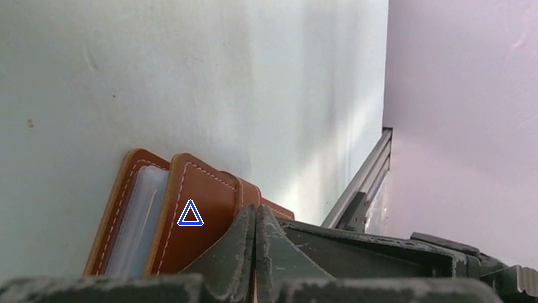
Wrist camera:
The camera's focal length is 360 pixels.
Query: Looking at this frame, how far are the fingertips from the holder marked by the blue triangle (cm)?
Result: 3.5 cm
